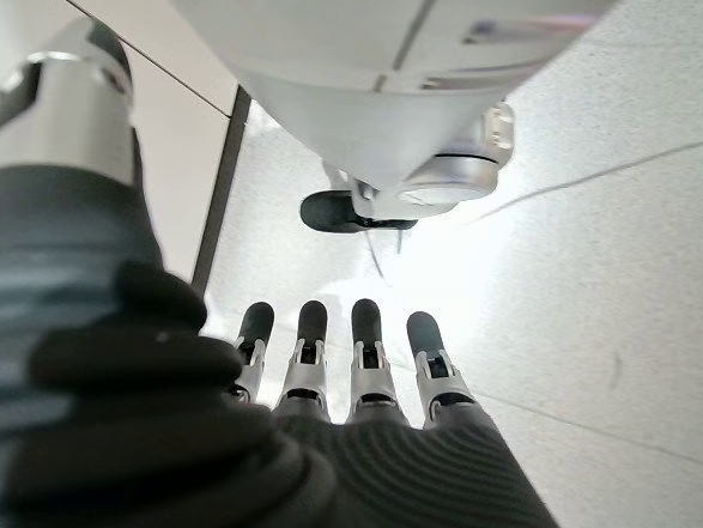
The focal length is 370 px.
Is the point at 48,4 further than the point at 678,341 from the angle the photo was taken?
No

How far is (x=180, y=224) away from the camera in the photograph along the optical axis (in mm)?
473

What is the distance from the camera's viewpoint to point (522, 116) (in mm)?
562

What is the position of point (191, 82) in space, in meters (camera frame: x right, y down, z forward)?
(-0.185, -0.210, 0.415)

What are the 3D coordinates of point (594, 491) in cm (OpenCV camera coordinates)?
(33.1, 30.9, 57.6)

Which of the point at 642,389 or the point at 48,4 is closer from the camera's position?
the point at 48,4

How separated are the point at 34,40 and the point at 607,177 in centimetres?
65.3

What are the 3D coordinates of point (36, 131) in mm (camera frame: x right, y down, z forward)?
(-51, -22, 58)

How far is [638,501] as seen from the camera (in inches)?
22.56

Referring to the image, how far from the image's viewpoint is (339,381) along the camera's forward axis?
60.2 cm

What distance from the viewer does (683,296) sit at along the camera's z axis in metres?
0.55

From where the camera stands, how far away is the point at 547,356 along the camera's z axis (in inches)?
22.47

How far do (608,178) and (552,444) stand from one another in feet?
1.24

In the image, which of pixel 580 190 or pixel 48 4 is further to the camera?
pixel 580 190

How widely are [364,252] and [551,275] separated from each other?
26.5cm

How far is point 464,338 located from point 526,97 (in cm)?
36.4

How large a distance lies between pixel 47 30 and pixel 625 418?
0.77 metres

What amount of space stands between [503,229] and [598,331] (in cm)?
18.5

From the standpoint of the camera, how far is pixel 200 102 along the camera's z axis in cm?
44.1

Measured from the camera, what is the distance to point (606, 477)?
574mm

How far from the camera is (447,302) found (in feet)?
1.90
